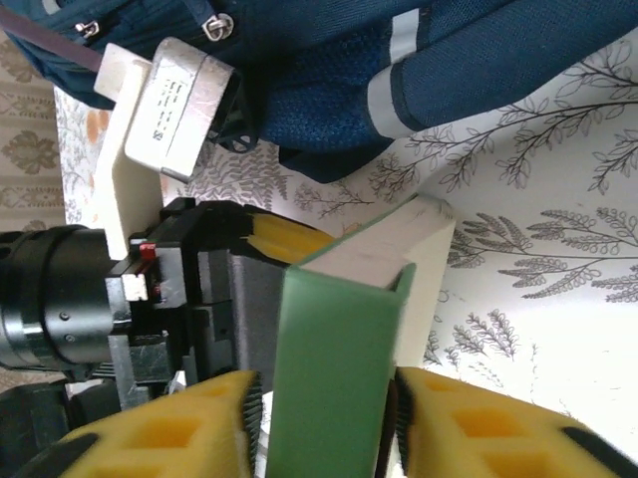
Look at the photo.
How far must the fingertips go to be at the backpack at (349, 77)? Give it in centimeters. The fingertips are 12.4 centimeters from the backpack at (349, 77).
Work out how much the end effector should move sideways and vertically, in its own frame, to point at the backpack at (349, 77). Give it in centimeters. To line the gripper up with the backpack at (349, 77) in its own frame, it should move 1.1 centimeters to the right and 6.4 centimeters up.
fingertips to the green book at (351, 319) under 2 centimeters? No.
